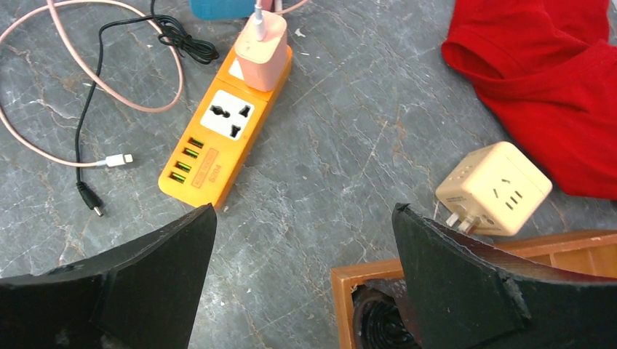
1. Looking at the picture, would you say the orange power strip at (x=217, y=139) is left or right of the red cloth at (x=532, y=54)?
left
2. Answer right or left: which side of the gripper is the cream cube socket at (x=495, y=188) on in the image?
right
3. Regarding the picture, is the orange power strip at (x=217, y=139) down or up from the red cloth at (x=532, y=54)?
down
